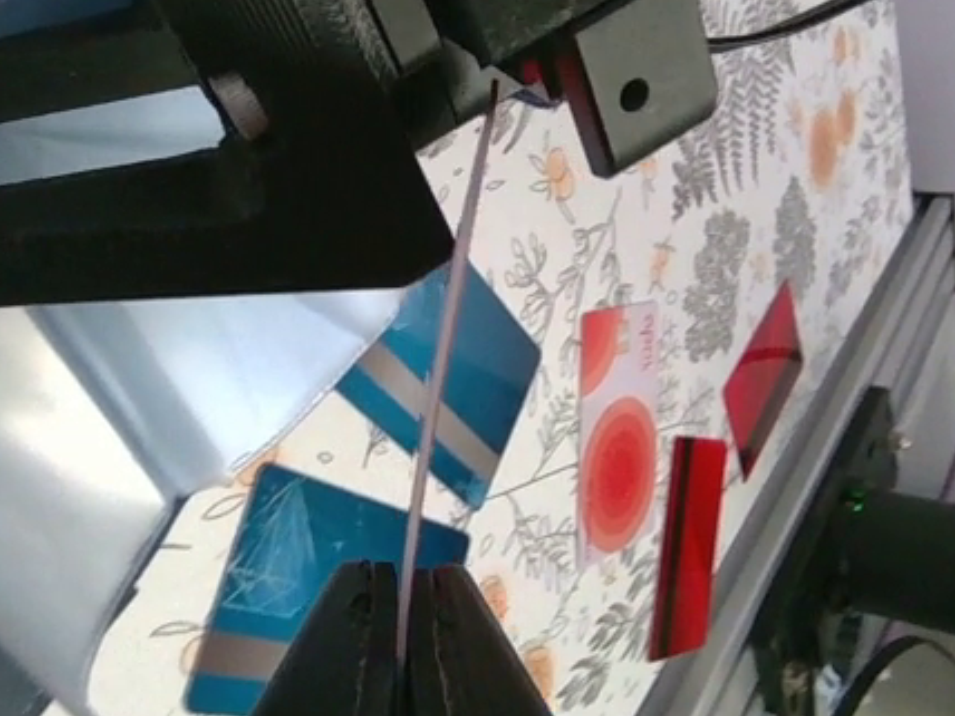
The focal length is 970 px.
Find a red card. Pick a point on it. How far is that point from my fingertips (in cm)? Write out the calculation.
Where the fingertips would meet: pixel (404, 616), depth ≈ 9.5 cm
Red card: pixel (692, 509), depth ≈ 38.2 cm
Ahead = object depth - fingertip depth = 38.2 - 9.5 = 28.7 cm
Right of the fingertips ≈ 12.0 cm
Down from the fingertips ≈ 6.2 cm
Straight-line distance = sqrt(ahead^2 + right^2 + down^2) = sqrt(28.7^2 + 12.0^2 + 6.2^2) = 31.7 cm
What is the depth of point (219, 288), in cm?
9.5
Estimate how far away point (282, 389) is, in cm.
19.5
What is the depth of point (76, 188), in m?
0.096
